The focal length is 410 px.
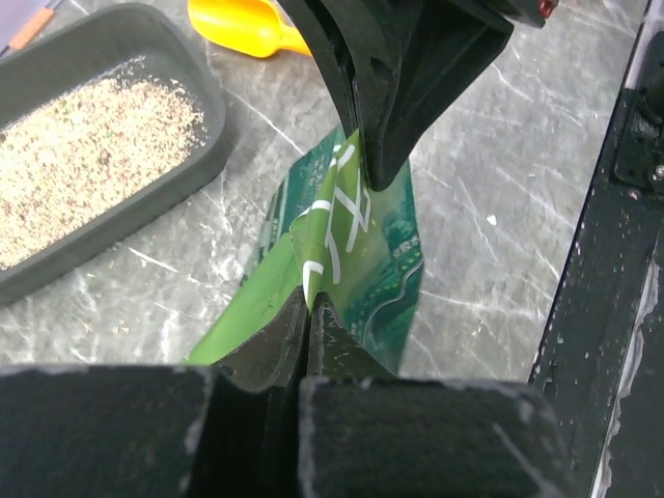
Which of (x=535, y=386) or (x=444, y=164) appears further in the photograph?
(x=444, y=164)

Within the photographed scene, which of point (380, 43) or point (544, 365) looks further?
point (544, 365)

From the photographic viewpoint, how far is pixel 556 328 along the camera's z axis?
0.34 metres

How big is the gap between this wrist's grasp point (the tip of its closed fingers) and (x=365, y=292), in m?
0.05

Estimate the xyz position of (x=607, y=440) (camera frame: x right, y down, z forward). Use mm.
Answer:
(213, 146, 310)

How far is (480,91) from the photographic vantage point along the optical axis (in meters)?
0.44

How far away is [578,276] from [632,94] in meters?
0.21

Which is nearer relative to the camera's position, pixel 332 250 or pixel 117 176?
pixel 332 250

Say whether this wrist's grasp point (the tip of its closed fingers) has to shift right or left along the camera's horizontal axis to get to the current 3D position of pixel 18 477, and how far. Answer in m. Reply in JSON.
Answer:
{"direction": "left", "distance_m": 0.017}

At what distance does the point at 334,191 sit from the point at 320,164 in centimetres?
8.7

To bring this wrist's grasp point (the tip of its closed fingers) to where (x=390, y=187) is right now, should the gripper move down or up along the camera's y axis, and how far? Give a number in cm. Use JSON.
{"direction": "up", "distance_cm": 4.8}

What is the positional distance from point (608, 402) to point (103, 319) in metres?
0.45

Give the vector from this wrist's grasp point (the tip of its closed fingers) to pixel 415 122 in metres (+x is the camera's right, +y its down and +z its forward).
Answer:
(0.039, -0.069, 0.011)

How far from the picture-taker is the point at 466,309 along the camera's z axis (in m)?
0.36

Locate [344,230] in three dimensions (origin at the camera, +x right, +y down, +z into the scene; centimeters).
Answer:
(0.5, -0.8, 15.4)

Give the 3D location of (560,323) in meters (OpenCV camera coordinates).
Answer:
(0.198, 0.062, 0.346)

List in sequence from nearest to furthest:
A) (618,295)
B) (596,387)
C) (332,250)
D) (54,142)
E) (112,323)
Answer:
(332,250), (596,387), (618,295), (112,323), (54,142)

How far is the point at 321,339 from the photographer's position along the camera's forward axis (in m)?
0.10

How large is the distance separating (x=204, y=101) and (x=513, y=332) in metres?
0.41

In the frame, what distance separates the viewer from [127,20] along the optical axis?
1.521 feet

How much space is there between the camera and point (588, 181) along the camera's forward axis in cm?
39.1

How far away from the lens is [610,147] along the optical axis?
15.75 inches

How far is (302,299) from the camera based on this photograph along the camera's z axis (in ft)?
0.43

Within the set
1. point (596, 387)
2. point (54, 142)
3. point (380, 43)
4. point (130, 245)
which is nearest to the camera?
point (380, 43)

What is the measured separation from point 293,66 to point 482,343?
1.215 feet

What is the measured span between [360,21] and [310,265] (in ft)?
0.23

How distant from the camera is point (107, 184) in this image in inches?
16.97
